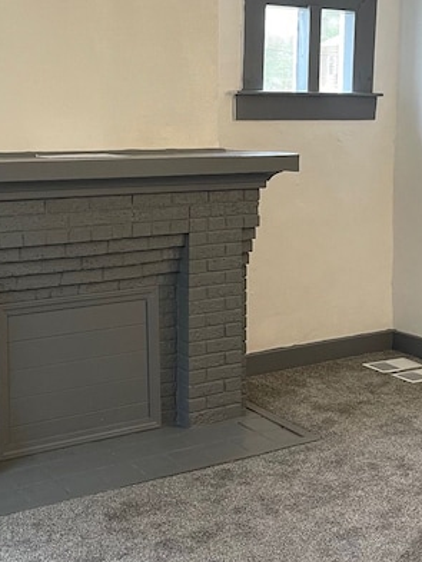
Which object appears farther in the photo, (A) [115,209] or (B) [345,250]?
(B) [345,250]

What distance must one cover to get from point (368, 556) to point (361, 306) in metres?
2.51

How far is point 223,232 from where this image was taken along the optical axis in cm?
414

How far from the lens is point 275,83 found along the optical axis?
16.0ft

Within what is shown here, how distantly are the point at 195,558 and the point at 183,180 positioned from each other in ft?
5.27

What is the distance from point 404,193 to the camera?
5348 mm

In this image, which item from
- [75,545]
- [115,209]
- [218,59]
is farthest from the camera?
[218,59]

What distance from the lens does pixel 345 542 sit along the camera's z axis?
3129 mm

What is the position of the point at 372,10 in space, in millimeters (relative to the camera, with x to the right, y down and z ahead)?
(904, -1512, 5071)

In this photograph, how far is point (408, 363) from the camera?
5262mm

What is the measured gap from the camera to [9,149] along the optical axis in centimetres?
375

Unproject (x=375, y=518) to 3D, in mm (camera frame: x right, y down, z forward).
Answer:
(578, 830, 3309)

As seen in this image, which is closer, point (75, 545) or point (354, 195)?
point (75, 545)

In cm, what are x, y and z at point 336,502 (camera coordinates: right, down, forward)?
(46, 80, 343)

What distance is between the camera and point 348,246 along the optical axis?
528cm

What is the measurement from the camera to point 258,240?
4.91 meters

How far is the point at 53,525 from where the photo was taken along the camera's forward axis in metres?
3.25

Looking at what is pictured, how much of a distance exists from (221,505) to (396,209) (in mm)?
2570

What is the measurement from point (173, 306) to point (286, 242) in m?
1.06

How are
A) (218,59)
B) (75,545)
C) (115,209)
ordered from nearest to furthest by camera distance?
(75,545), (115,209), (218,59)

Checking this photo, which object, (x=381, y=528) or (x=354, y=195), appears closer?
(x=381, y=528)

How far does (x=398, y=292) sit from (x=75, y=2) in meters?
2.68

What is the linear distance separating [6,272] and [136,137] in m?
0.88
